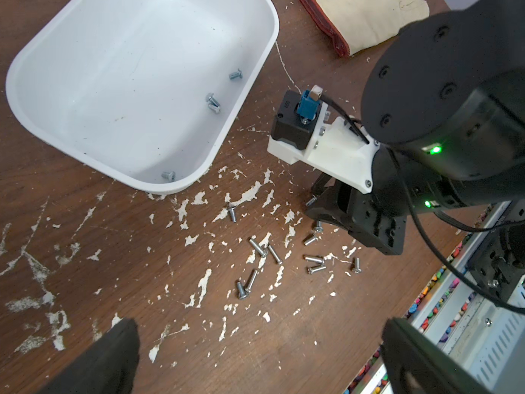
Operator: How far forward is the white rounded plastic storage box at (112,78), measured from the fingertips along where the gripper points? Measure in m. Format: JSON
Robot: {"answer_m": 0.226}
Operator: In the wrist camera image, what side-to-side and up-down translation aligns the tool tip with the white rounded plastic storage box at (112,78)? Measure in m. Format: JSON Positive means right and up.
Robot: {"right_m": -0.153, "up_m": 0.063}
